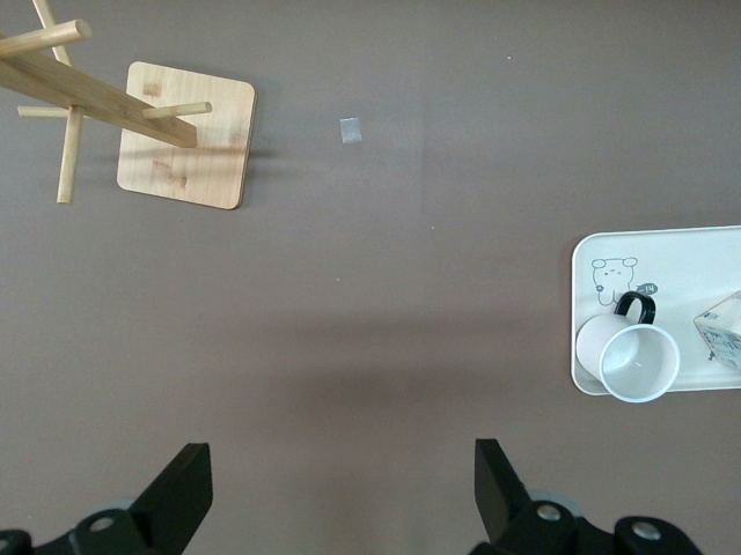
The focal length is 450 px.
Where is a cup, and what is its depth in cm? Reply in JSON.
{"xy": [629, 355], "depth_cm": 59.8}
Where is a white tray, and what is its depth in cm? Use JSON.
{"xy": [688, 268], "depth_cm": 58.8}
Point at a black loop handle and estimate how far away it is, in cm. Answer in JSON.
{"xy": [646, 317], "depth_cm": 52.4}
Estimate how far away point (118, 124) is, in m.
0.429
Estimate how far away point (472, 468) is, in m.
0.628
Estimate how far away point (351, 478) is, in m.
0.635
